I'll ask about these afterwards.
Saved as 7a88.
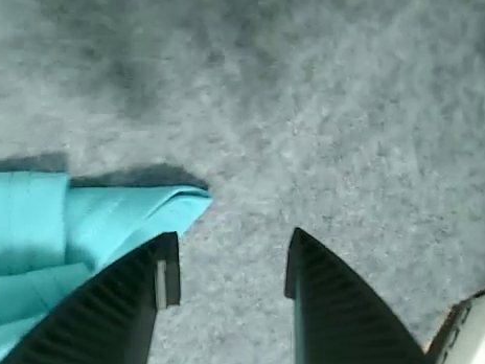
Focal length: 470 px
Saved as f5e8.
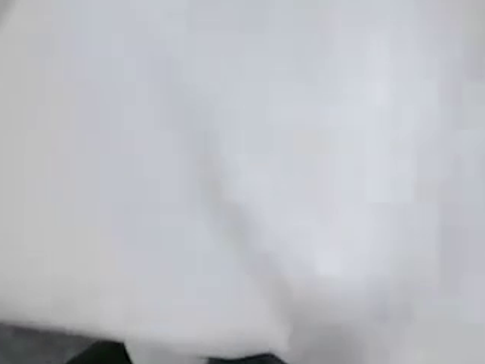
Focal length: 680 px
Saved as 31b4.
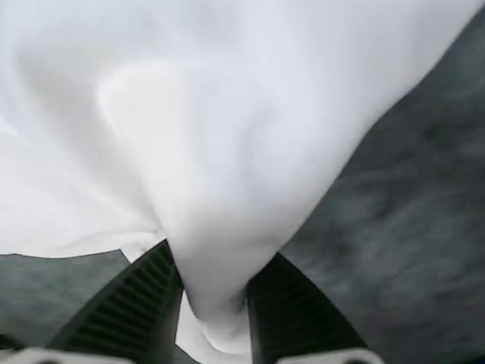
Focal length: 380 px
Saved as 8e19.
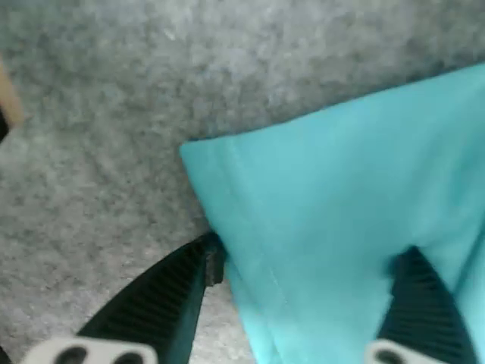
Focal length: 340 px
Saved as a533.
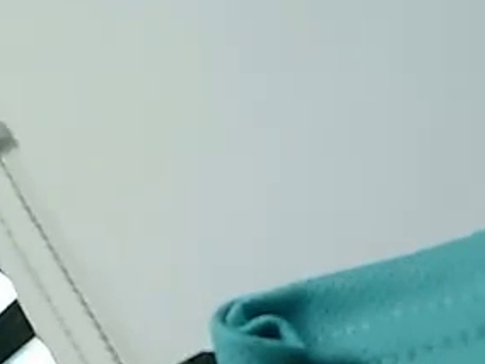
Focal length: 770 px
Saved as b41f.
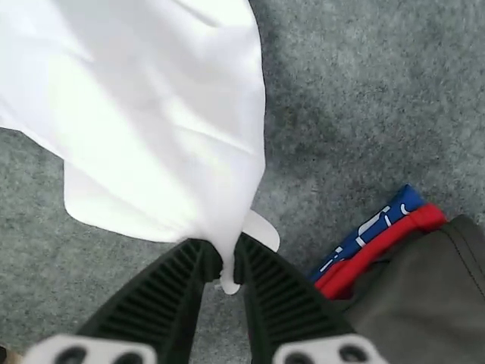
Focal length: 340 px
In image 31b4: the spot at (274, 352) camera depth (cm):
8
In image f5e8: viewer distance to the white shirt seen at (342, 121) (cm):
13
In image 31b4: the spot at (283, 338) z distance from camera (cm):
9
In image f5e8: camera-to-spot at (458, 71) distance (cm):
12
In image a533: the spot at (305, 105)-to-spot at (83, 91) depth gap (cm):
7
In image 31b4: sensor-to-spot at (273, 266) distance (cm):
11
